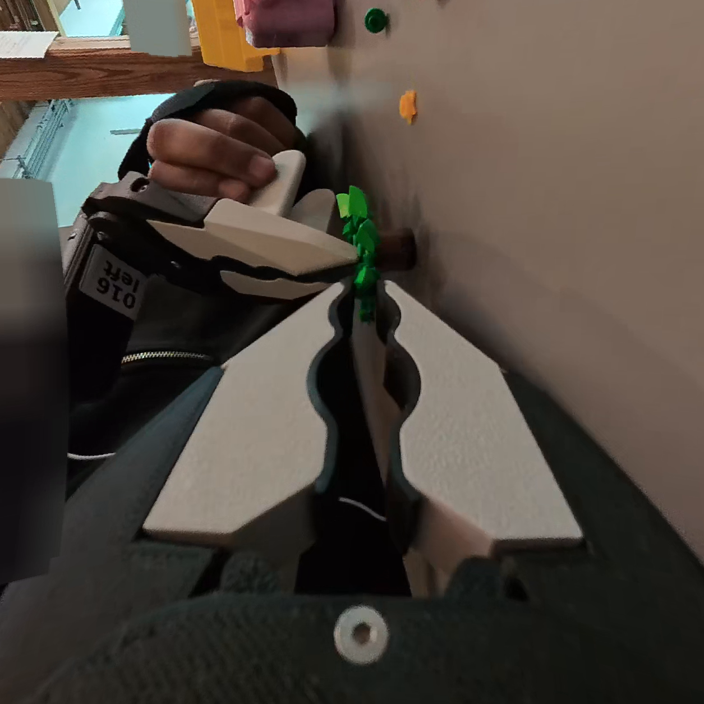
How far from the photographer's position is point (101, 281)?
0.245 m

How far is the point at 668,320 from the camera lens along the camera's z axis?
0.061m

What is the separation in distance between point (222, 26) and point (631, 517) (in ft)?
2.247

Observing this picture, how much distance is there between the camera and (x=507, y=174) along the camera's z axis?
0.095 m

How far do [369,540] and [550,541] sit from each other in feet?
0.893

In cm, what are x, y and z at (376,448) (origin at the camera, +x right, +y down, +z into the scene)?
(1.7, 6.5, 31.9)

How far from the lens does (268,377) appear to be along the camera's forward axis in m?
0.093

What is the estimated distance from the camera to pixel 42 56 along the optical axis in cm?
166.8

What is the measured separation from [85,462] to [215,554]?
1.025 ft

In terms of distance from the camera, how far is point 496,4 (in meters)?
0.087

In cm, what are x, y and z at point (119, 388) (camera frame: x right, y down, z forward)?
(-18.0, 2.6, 35.8)

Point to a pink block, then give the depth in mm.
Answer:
(287, 0), 221 mm

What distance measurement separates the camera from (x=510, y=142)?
3.61 inches

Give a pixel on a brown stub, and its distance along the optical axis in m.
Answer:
(400, 248), 0.159 m

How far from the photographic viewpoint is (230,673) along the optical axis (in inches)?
1.95

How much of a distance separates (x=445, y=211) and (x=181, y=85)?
7.118 ft
